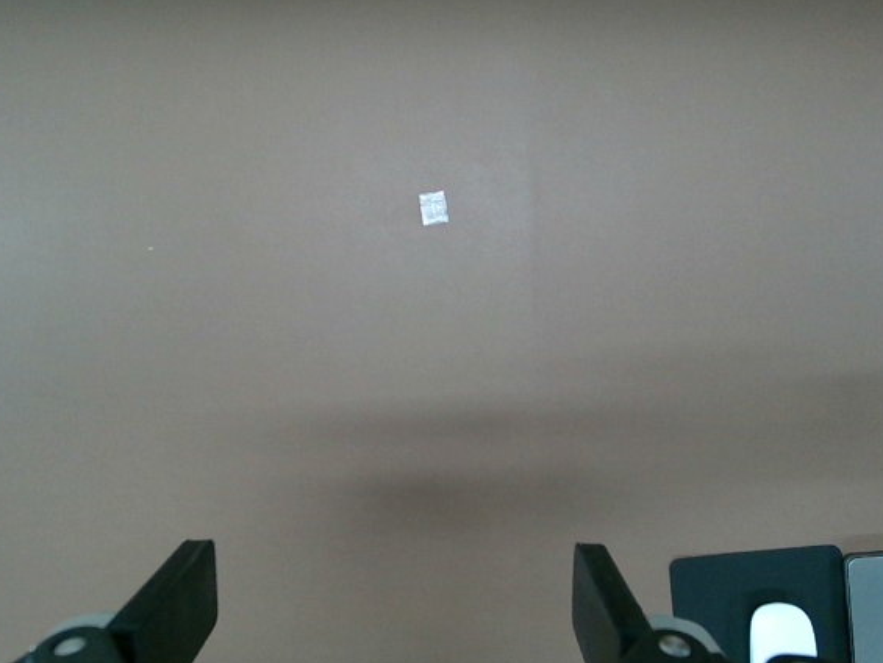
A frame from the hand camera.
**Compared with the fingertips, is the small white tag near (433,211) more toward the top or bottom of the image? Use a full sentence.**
The small white tag near (433,211) is nearer the top of the image than the fingertips.

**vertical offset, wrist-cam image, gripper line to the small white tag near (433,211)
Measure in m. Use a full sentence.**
In the end effector frame, the vertical misalignment between the approach axis and the small white tag near (433,211) is 0.135 metres up.

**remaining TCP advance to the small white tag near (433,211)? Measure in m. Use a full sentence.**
Moving straight along its axis, the tool tip reaches the level of the small white tag near (433,211) after 0.422 metres.

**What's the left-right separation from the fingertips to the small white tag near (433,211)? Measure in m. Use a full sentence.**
The left/right displacement of the small white tag near (433,211) relative to the tool tip is 0.009 metres to the right.

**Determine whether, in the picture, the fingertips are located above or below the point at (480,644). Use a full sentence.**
The fingertips appear above the point at (480,644) in the picture.

